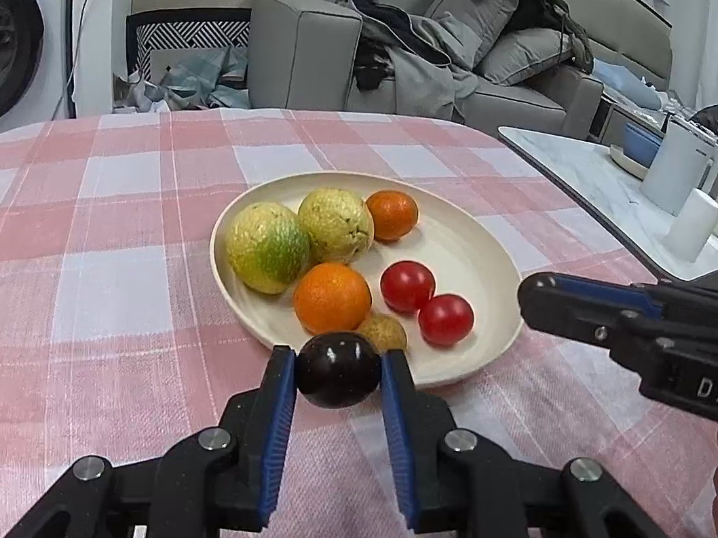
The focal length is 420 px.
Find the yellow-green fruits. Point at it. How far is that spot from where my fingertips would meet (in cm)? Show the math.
Where the fingertips would meet: at (337, 359), depth: about 13.1 cm
Yellow-green fruits: at (267, 247), depth: about 21.6 cm
Forward = object depth - fingertip depth = 21.6 - 13.1 = 8.5 cm
Right of the fingertips: about -3.7 cm
Down from the fingertips: about -3.6 cm
Distance = sqrt(forward^2 + right^2 + down^2) = sqrt(8.5^2 + (-3.7)^2 + (-3.6)^2) = 9.9 cm
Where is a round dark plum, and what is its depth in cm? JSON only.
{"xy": [336, 380], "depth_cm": 11.4}
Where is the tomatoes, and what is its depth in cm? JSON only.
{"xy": [407, 286], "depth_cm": 23.4}
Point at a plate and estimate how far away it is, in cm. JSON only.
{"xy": [478, 261], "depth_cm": 28.9}
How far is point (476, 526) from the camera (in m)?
0.055
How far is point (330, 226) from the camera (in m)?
0.242
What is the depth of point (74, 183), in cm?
30.4
